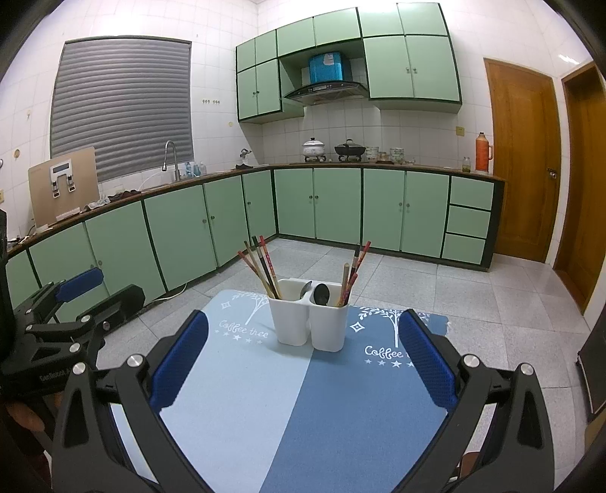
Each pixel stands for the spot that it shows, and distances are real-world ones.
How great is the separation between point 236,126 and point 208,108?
1.476 ft

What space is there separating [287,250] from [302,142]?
132.6 cm

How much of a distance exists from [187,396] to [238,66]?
3061 millimetres

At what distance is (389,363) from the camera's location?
15.38 inches

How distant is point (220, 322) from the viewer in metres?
0.53

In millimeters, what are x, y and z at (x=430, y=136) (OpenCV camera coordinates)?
(1230, -1085, 1834)

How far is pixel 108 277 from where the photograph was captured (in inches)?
42.34

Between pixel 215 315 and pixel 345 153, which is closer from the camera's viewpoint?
pixel 215 315

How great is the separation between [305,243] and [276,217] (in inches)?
16.75

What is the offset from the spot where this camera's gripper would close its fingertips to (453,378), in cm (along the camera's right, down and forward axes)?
(5.5, 1.3, -6.5)

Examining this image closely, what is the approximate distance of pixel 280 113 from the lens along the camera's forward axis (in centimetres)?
220.7

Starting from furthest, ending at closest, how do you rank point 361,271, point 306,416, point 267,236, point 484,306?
point 267,236 > point 361,271 > point 484,306 > point 306,416

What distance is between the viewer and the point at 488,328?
3.245ft

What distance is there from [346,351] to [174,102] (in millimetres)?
2423

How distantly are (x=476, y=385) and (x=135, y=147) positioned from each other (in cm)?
226.6

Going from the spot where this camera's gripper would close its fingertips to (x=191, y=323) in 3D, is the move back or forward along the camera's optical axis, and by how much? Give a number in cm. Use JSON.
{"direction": "back", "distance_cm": 3.2}

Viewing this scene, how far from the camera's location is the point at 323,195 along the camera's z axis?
210.2 cm

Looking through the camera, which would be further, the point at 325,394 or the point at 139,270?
the point at 139,270

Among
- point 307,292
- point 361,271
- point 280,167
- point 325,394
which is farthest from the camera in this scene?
point 280,167

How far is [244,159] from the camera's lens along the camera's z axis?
2498mm

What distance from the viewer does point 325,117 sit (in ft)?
7.57

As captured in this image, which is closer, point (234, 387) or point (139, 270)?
point (234, 387)

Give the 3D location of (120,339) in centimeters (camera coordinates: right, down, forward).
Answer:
(-117.9, 58.6, 105.9)

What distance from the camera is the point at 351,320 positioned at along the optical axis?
1.705ft

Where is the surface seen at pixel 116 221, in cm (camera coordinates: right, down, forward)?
(-115.9, -16.7, 108.7)

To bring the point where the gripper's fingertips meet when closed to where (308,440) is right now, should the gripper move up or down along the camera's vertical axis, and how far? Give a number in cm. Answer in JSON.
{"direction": "down", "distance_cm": 25.2}

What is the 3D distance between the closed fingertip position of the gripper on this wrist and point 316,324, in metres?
0.30
